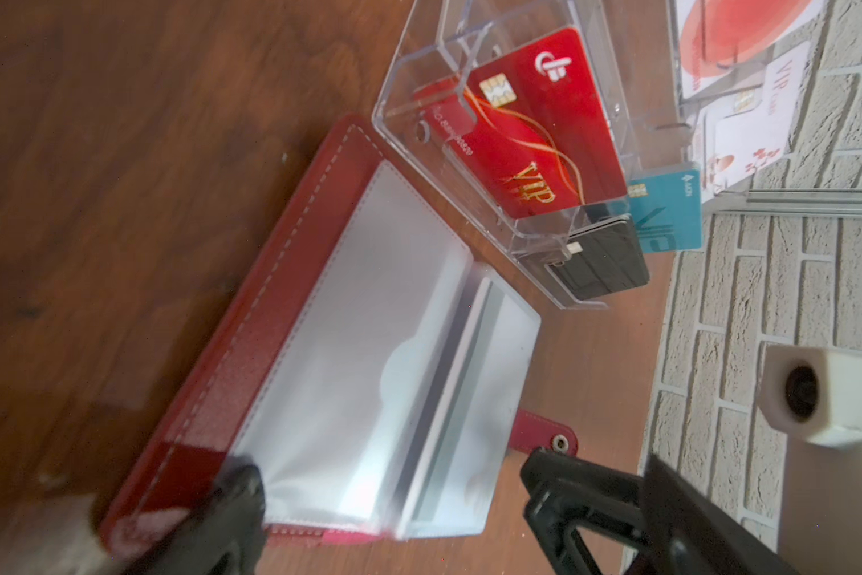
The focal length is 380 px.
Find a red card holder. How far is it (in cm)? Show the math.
Pixel: (169, 482)
Edge pixels: (219, 324), (276, 357)
Size in pixels = sqrt((276 - 219)**2 + (357 - 324)**2) = 66 px
Physical size ~ 1.4 cm
Depth = focal length * physical size / size in pixels = 380 * 1.4 / 66 = 8.1 cm
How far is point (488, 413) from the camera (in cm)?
16.3
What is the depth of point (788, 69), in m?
0.17
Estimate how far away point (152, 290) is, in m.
0.08
